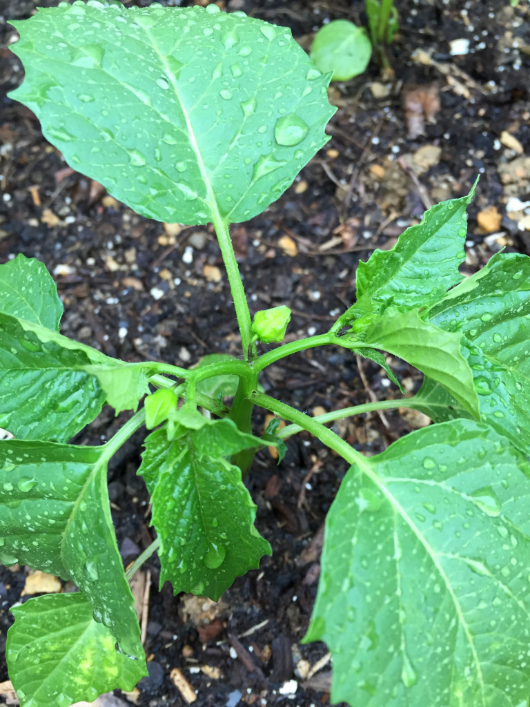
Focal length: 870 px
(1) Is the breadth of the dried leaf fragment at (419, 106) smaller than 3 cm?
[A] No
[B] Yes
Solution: B
